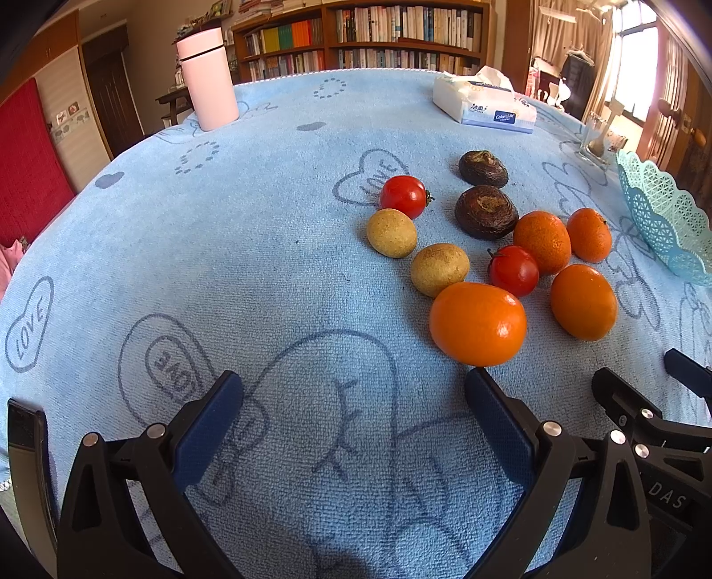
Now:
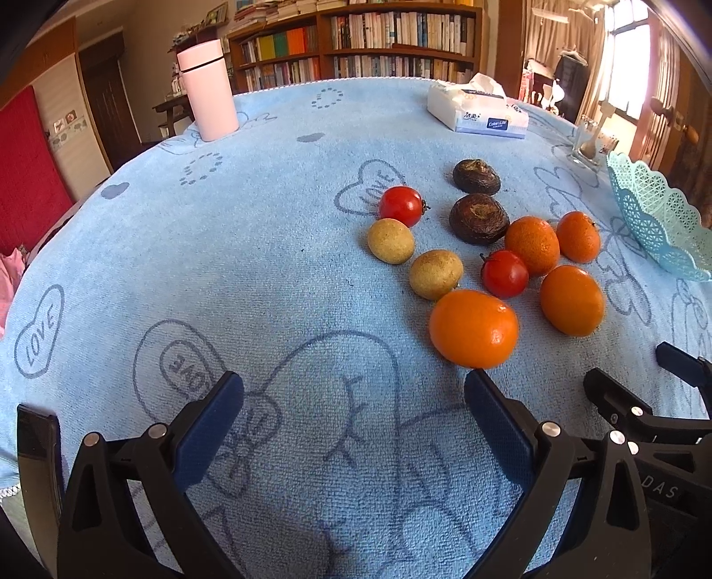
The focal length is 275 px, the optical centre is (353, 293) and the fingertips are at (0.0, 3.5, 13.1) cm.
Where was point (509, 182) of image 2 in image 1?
[517, 176]
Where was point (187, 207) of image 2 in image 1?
[180, 197]
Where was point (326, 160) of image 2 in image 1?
[326, 149]
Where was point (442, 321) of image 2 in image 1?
[444, 314]
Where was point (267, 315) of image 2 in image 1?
[257, 311]
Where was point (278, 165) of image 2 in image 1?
[276, 153]
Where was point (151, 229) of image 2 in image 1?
[144, 219]
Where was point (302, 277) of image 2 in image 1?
[295, 271]
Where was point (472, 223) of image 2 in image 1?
[479, 216]
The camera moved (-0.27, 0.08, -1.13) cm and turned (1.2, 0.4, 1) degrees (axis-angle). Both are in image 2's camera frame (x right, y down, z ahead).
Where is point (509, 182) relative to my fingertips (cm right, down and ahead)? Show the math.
Match in image 1: (517, 176)
Lens distortion: too large to triangulate
Depth ≈ 21.6 cm
Right of the camera ≈ 15.0 cm
Down from the camera ≈ -10.6 cm
From the fingertips = (right, down, depth) − fingertips = (15.0, -10.6, 21.6) − (0.0, 3.5, 13.1) = (15.0, -14.1, 8.5) cm
Between the fingers? no
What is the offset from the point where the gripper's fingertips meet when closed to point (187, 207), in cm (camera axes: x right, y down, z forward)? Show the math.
Match in image 1: (180, 197)
Lens distortion: too large to triangulate
Depth ≈ 19.8 cm
Right of the camera ≈ -14.4 cm
Down from the camera ≈ -7.5 cm
From the fingertips = (right, down, depth) − fingertips = (-14.4, -7.5, 19.8) − (0.0, 3.5, 13.1) = (-14.4, -11.0, 6.7) cm
Between the fingers? no
